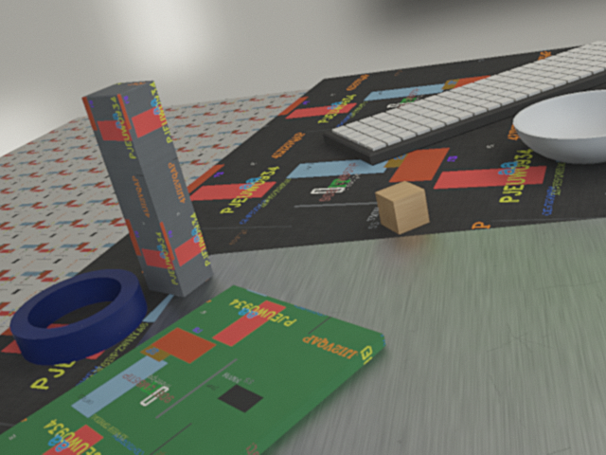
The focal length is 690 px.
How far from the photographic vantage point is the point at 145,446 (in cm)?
39.2

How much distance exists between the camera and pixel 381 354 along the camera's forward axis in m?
0.439

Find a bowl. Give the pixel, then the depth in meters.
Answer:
[593, 122], 0.694 meters

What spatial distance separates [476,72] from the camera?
3.343ft

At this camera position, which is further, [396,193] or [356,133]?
[356,133]

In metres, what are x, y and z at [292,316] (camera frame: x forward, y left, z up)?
(0.487, 0.008, -0.063)

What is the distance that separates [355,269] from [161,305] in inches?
6.37

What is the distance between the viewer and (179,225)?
0.557m

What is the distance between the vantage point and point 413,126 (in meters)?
0.795

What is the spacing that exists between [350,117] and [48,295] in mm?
512

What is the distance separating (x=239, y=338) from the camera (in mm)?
475

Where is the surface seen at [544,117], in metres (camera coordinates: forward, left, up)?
(0.702, -0.246, 0.112)

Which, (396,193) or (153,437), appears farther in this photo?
(396,193)

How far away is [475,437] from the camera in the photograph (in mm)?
356

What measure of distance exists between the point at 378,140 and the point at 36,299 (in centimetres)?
40.5

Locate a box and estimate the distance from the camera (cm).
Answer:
[149,185], 52.9 cm

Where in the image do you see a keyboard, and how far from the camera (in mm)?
(491,100), 821 mm

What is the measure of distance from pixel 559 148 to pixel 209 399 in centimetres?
38.2

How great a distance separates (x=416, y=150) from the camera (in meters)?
0.769
